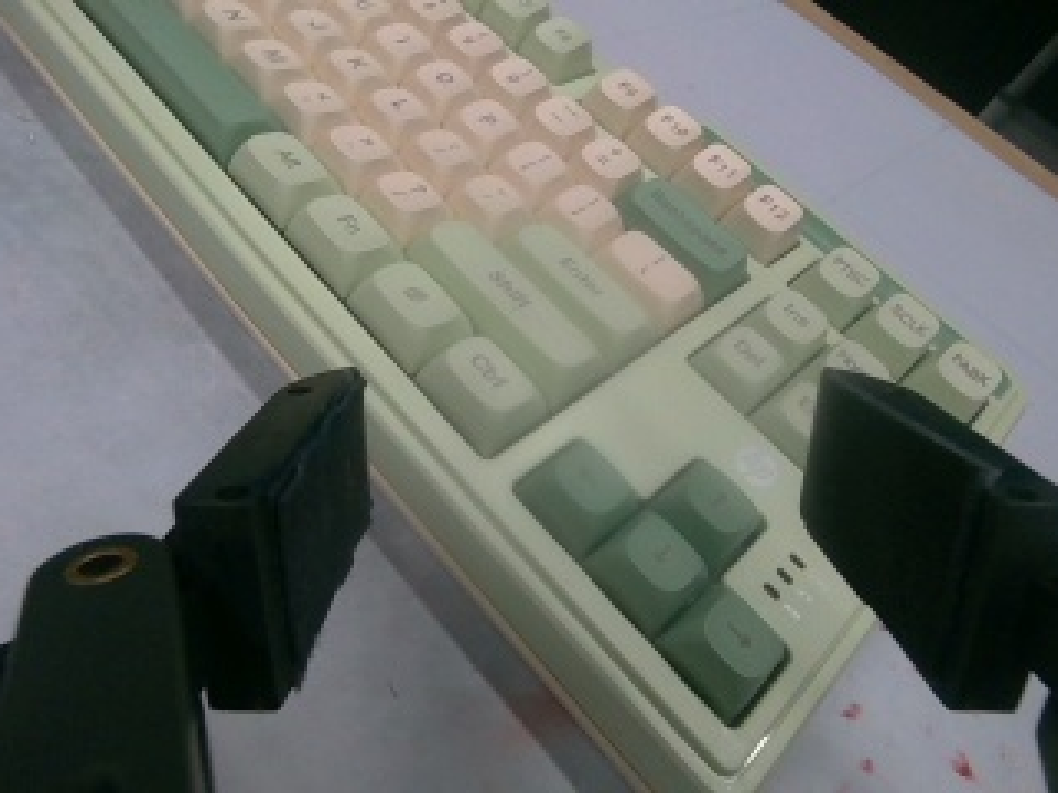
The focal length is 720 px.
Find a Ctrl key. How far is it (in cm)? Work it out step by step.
Location: (471, 381)
Edge pixels: (446, 352), (518, 433)
Span in the image = sqrt((518 - 446)^2 + (433 - 352)^2) = 108 px
Actual span: about 2.2 cm
Depth = focal length * actual span / span in the image = 720 * 2.2 / 108 = 14.7 cm
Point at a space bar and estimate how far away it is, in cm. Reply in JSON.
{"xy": [190, 77], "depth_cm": 17.0}
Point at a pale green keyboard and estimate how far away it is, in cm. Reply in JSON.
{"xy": [481, 226], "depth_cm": 17.1}
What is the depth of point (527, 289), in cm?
16.0
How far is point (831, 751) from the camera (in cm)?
15.0
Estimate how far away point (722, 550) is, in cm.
13.8
